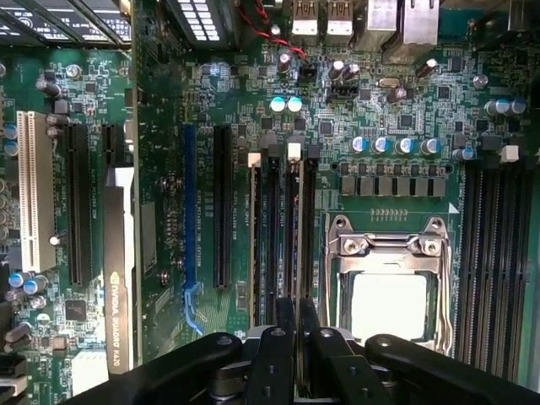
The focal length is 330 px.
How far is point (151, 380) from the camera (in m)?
0.08
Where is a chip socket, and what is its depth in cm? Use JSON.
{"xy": [389, 286], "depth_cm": 18.8}
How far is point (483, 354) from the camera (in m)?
0.20
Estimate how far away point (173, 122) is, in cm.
15.6
